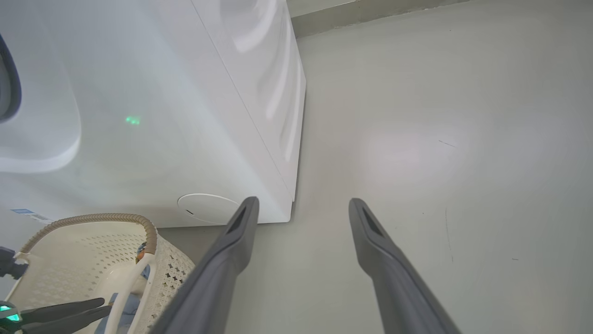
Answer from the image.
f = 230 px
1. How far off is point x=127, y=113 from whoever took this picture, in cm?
About 19.5 cm
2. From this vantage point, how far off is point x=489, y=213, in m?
About 0.324 m
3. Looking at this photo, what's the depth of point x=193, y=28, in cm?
About 16.5 cm
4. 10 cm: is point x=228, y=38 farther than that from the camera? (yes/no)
Yes
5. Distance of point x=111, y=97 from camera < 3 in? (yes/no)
No
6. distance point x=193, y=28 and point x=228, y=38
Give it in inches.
About 2.1 in
